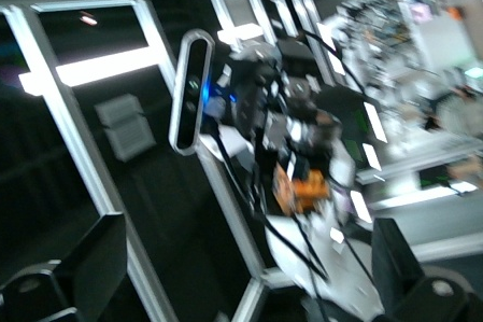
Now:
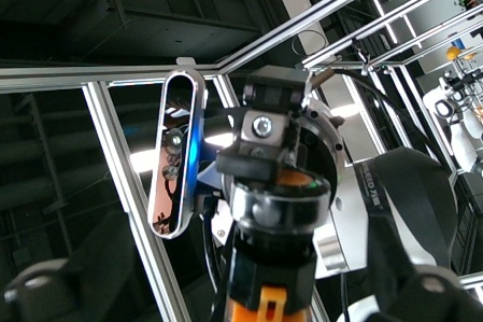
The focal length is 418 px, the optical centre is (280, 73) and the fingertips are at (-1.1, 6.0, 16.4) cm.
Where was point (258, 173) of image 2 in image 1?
[308, 116]
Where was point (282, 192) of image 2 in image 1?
[319, 124]
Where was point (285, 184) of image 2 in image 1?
[320, 120]
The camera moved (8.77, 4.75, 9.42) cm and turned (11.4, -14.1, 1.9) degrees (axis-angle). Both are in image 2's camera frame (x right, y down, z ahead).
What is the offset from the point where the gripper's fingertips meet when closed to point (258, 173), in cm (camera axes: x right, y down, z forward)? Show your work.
In image 1: (308, 116)
Lens distortion: small
With the camera's turn undone = (308, 116) rotated by (-11.4, 14.1, -1.9) degrees = (422, 205)
Parallax in x = 422 − 258 = 164 px
Pixels from centre = 422 − 280 = 142 px
Depth = (focal length × move right − pixels from centre × move ahead) / parallax = (418 × 8.77 − 142 × 9.42) / 164 = (3665.86 − 1337.64) / 164 = 2328.22 / 164 = 14.2 cm
Right of the camera = (x − centre x) × depth / focal length = (258 − 280) × 14.2 / 418 = -0.7 cm
Down from the camera = (y − centre y) × depth / focal length = (173 − 73) × 14.2 / 418 = 3.4 cm
Offset = (right, down, depth) − fingertips = (-0.7, 3.4, 14.2) − (-1.1, 6.0, 16.4) = (0.4, -2.6, -2.2) cm
Between the fingers? no
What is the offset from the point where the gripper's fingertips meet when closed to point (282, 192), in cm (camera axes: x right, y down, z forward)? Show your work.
In image 1: (319, 124)
Lens distortion: small
With the camera's turn undone = (319, 124) rotated by (-11.4, 14.1, -1.9) degrees = (436, 214)
Parallax in x = 436 − 282 = 154 px
Pixels from centre = 436 − 280 = 156 px
Depth = (focal length × move right − pixels from centre × move ahead) / parallax = (418 × 8.77 − 156 × 9.42) / 154 = (3665.86 − 1469.52) / 154 = 2196.34 / 154 = 14.3 cm
Right of the camera = (x − centre x) × depth / focal length = (282 − 280) × 14.3 / 418 = 0.1 cm
Down from the camera = (y − centre y) × depth / focal length = (192 − 73) × 14.3 / 418 = 4.1 cm
Offset = (right, down, depth) − fingertips = (0.1, 4.1, 14.3) − (-1.1, 6.0, 16.4) = (1.2, -1.9, -2.1) cm
Between the fingers? no
